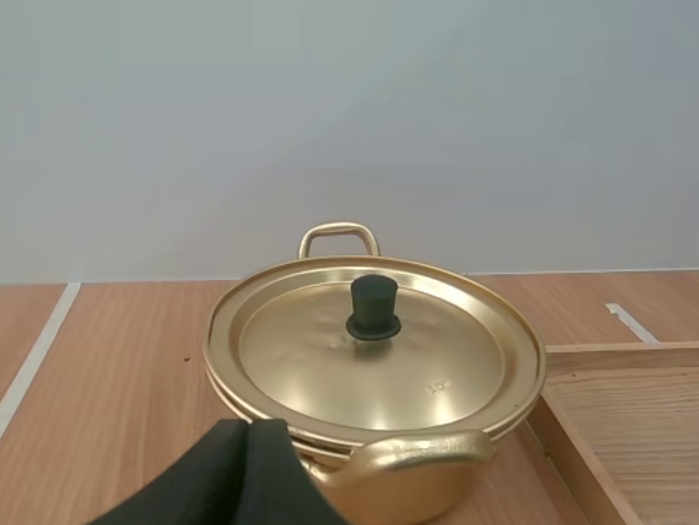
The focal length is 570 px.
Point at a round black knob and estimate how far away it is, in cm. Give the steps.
Position in the image: (374, 321)
Edge pixels: (374, 274), (374, 340)
Size in the image = 340 - 274 = 66 px
Actual size: about 3.2 cm
Distance = focal length * actual size / size in the image = 570 * 3.2 / 66 = 27.6 cm
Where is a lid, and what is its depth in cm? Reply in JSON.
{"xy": [361, 350], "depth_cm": 27.0}
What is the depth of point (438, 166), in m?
0.454
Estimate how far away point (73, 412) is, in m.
0.340
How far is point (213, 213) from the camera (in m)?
0.462
